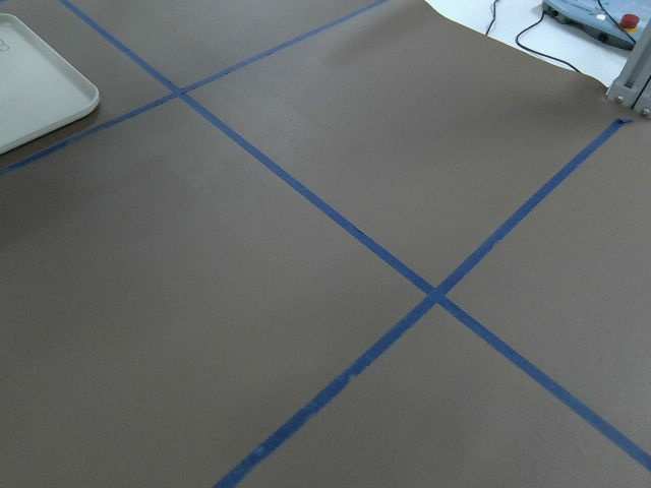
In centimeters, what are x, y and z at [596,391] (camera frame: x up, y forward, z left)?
(-11.0, 34.4, -19.8)

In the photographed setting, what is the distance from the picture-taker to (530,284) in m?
0.404

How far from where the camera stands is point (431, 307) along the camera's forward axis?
38.9 cm

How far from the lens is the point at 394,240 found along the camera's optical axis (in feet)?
1.421

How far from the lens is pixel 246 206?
458mm

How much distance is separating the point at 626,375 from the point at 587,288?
0.078 metres

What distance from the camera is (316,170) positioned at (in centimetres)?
49.1

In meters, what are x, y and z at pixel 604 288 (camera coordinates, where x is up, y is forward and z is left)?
(-0.039, 0.402, -0.238)

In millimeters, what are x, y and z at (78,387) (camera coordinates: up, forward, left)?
(-106, 343, 181)

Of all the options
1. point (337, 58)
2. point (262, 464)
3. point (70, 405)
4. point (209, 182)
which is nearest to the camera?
point (262, 464)

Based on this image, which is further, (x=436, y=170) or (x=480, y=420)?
(x=436, y=170)

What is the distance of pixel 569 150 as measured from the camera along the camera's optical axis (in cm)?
51.4

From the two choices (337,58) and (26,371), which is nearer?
(26,371)

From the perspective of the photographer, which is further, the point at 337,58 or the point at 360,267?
the point at 337,58

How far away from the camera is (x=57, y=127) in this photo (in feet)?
1.726

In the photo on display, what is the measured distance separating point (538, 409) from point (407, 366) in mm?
96

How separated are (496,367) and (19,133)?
0.544 meters

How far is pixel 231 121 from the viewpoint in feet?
1.779

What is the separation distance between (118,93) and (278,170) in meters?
0.247

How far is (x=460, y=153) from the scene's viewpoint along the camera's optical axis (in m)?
0.511

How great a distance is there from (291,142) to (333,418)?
0.304 metres

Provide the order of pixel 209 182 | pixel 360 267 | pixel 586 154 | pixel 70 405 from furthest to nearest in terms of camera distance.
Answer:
pixel 586 154 → pixel 209 182 → pixel 360 267 → pixel 70 405

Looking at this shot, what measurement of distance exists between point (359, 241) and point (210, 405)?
0.189m
